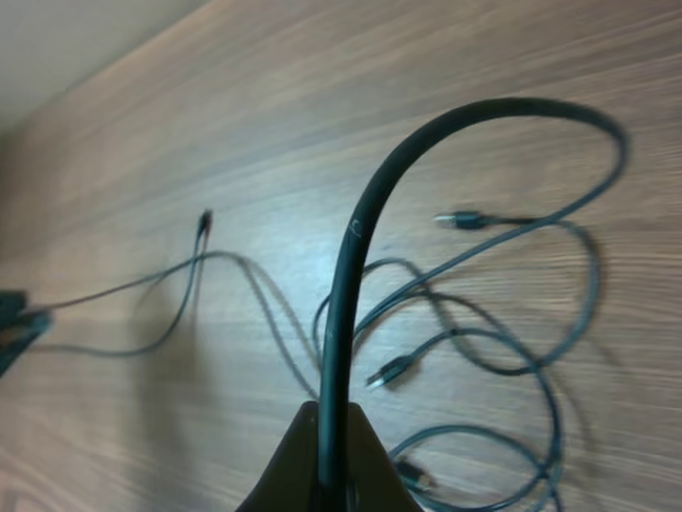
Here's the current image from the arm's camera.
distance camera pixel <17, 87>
76.1 centimetres

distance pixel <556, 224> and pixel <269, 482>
25.9 centimetres

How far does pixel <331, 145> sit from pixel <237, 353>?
20.0 centimetres

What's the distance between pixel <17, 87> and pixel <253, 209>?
61.7 centimetres

